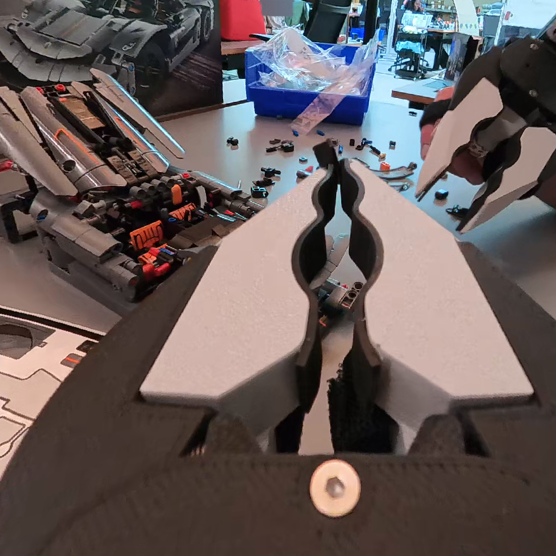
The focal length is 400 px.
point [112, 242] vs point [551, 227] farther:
point [551, 227]
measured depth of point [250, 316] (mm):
81
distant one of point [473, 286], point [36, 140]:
point [36, 140]
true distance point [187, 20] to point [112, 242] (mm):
522
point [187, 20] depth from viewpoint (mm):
606
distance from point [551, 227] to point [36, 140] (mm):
437
